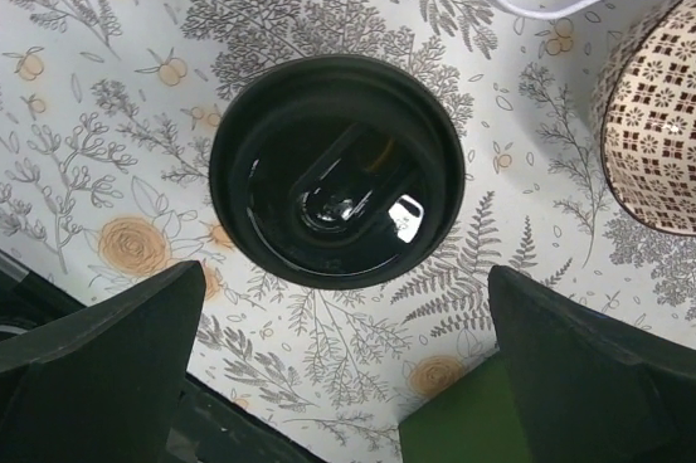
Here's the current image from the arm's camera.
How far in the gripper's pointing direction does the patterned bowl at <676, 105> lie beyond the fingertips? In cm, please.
12.4 cm
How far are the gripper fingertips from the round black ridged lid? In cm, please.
3.4 cm
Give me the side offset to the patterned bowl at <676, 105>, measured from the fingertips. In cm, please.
right 16.9 cm
